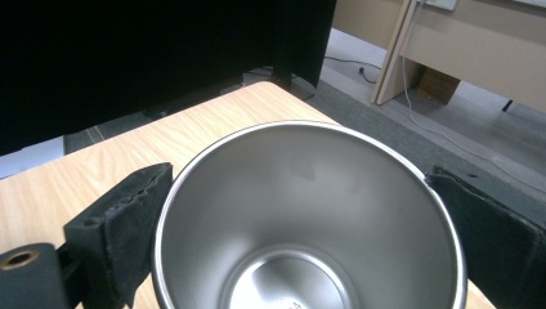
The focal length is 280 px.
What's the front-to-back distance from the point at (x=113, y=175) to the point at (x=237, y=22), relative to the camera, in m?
0.768 meters
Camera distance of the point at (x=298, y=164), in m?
0.105 meters
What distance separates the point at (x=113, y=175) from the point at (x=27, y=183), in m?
0.106 meters
